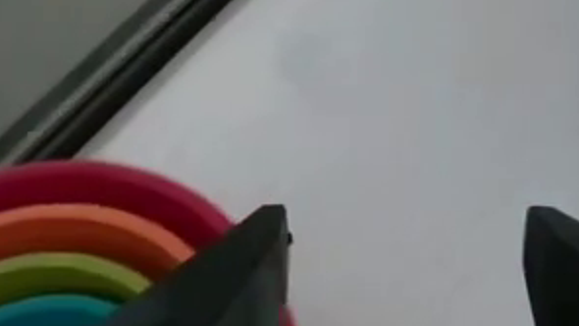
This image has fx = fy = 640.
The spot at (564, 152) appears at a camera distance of 14.9 inches.
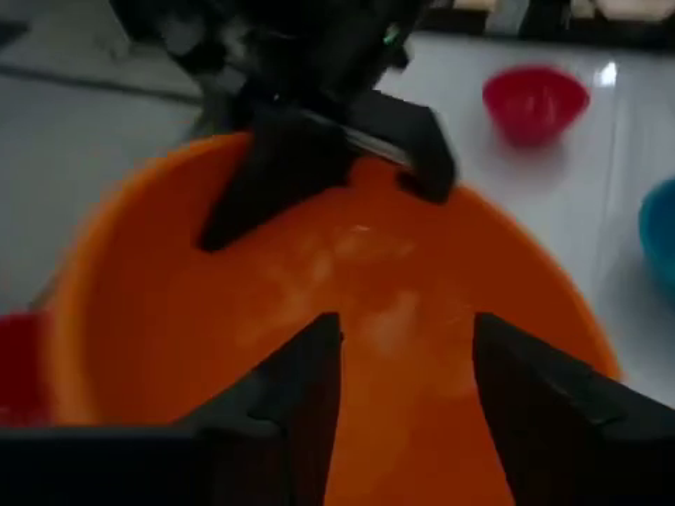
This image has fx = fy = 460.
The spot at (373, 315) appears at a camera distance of 9.5 inches.
